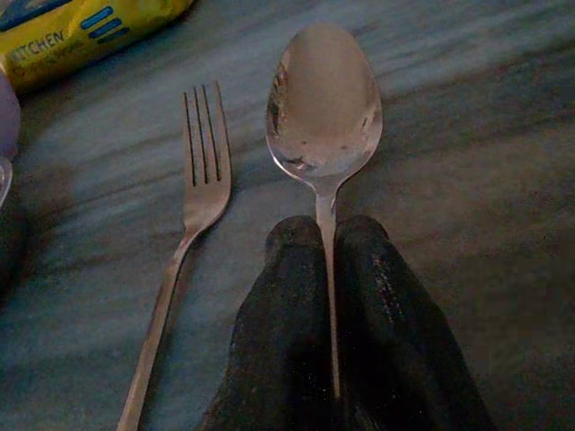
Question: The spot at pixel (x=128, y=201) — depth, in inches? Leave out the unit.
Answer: 6.8

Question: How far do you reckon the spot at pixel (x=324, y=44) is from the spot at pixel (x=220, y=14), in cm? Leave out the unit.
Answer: 20.8

